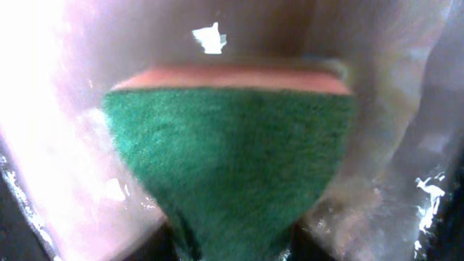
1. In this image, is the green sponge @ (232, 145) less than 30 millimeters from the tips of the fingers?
No
